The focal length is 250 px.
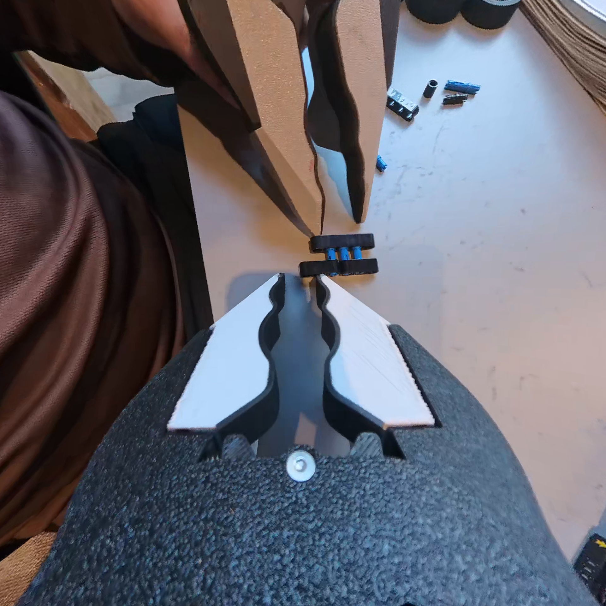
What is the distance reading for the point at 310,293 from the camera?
0.507 ft

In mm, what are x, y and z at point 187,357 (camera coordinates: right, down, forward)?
(-37, 18, 82)

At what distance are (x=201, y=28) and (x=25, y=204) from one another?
0.128 meters

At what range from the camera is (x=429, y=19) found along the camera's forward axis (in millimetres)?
204

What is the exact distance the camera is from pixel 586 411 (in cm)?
14.2

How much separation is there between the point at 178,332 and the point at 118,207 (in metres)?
0.108

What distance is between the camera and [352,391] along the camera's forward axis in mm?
72

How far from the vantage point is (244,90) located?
0.336 ft

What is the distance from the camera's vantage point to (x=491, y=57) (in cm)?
20.1

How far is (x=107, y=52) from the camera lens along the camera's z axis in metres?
0.185

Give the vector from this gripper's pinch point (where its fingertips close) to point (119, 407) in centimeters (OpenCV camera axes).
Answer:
(-13.1, 8.9, 3.0)

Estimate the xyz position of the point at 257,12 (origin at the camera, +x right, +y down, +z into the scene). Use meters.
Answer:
(-0.017, -0.109, 0.095)

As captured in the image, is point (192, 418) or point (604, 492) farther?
point (604, 492)

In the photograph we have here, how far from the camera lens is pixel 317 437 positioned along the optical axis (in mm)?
136

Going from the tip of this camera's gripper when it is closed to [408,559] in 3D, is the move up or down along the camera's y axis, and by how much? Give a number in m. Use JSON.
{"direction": "down", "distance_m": 0.055}

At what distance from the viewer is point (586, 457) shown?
13.7 cm

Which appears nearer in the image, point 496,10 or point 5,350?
point 5,350

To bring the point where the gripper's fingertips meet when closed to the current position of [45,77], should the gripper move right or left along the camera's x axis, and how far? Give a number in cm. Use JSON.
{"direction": "left", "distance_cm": 57.5}

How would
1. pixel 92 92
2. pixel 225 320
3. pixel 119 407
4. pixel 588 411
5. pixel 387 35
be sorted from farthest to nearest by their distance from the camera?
1. pixel 92 92
2. pixel 119 407
3. pixel 588 411
4. pixel 387 35
5. pixel 225 320

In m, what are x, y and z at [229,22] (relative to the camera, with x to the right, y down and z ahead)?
(-0.027, -0.103, 0.093)

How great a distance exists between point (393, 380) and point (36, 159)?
0.741ft

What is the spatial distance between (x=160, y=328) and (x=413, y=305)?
191 mm

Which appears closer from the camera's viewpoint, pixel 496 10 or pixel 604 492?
pixel 604 492

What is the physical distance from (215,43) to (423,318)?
160 mm

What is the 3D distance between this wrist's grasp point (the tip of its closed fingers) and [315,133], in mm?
100

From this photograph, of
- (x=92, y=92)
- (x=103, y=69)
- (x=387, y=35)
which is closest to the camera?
(x=387, y=35)

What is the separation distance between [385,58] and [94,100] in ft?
3.321
